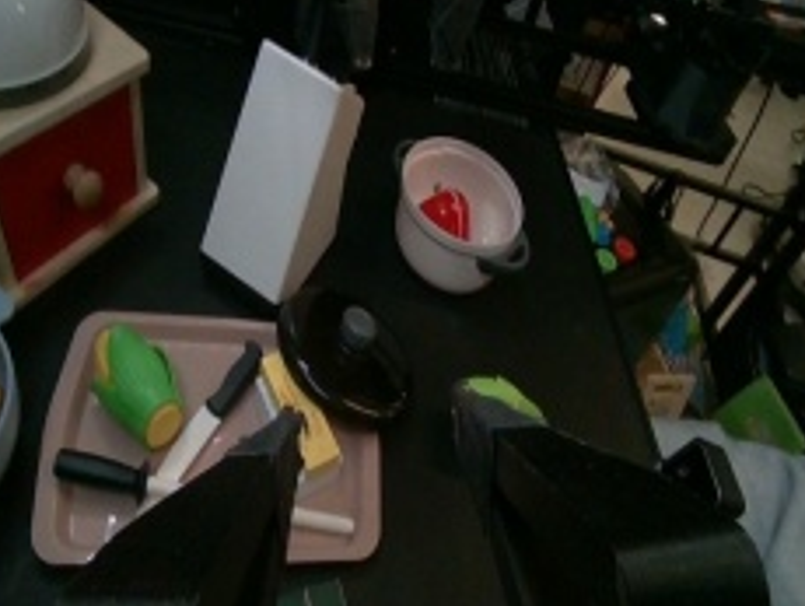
Prompt: how far is it the pink tray @ <71, 523> to the knife @ <204, 425>
[inches] Answer in a sentence.
Response: Going straight from the pink tray @ <71, 523> to the knife @ <204, 425> covers 3.4 inches.

Prompt: At what distance from the camera does the white pot @ <439, 260> appear? [inches] Answer in a sentence.
Response: The white pot @ <439, 260> lies at roughly 18.4 inches from the camera.

Prompt: Is the white pot @ <439, 260> more than 6 inches in width? (yes/no)
Response: no

